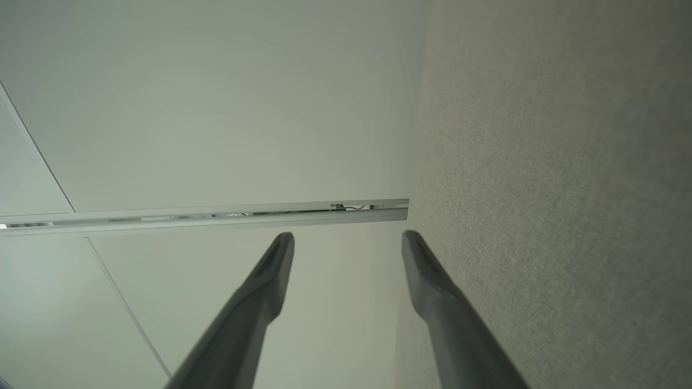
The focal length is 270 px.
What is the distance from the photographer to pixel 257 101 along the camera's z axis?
1.737 feet

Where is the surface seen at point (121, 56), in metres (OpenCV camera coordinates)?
(-0.419, -0.298, 0.471)

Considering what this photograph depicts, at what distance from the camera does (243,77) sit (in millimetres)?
508

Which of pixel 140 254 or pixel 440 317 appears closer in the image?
pixel 440 317

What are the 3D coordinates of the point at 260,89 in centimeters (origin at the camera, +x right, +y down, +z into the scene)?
(-17.2, -25.2, 52.0)

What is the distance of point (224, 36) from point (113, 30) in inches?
7.78

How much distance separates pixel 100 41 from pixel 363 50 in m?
0.485

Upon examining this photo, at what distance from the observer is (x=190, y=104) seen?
1.706ft

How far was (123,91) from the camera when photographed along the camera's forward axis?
1.636ft

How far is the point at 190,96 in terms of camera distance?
0.514 meters

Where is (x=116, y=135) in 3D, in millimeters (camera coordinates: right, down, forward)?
(-481, -168, 535)

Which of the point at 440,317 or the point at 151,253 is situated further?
the point at 151,253

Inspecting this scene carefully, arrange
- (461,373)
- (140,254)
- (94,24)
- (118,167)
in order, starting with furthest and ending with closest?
(140,254) → (118,167) → (94,24) → (461,373)

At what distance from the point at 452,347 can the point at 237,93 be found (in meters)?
0.587

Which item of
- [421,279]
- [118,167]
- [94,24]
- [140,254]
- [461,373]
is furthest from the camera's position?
[140,254]

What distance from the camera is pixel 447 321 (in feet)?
0.213

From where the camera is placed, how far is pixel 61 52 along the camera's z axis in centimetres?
45.6

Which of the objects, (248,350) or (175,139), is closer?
(248,350)

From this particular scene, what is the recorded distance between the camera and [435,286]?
7.3 cm

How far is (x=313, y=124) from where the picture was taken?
56.0cm

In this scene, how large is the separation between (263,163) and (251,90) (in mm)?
150

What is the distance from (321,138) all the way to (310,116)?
5.0 cm

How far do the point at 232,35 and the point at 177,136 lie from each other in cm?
23.1
